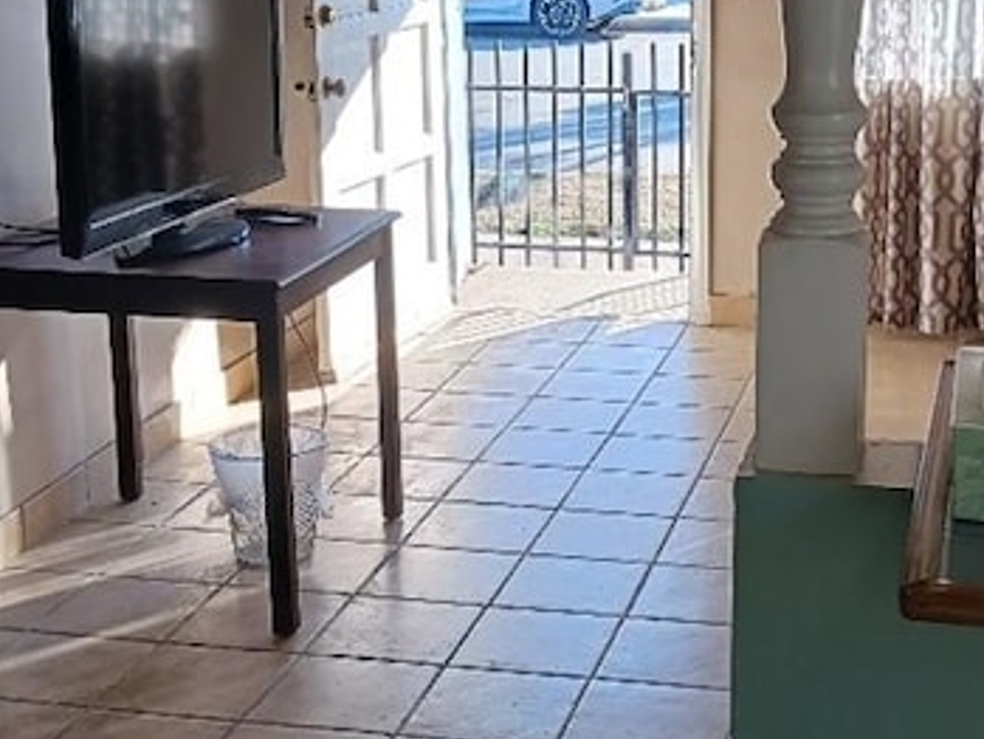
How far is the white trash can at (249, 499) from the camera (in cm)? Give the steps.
Edges: (254, 429), (254, 569)
Actual size ≈ 31.7 cm
Apparent size = 569 − 429 = 140 px
Focal length ≈ 1850 px
Distance = focal length × actual size ÷ apparent size = 1850 × 31.7 ÷ 140 = 418.9 cm
